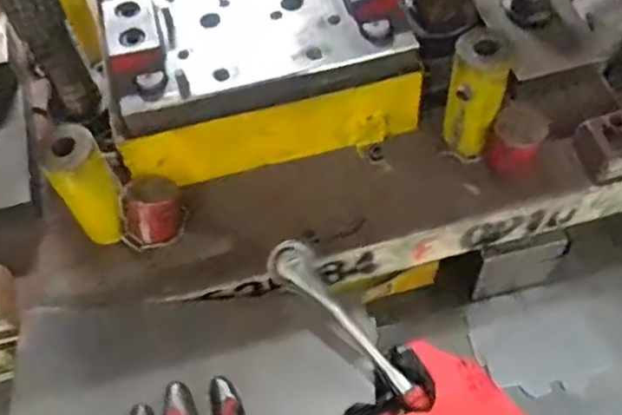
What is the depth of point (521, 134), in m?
0.490
